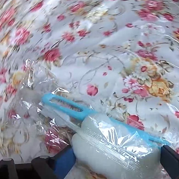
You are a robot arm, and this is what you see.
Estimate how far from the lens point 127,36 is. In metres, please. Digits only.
0.199

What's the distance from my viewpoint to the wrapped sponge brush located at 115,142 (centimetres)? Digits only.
12.7

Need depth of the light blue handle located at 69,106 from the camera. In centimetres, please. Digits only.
17.9

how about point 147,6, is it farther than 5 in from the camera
yes

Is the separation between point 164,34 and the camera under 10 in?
yes

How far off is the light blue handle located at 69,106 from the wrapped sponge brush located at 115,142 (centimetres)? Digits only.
7.0

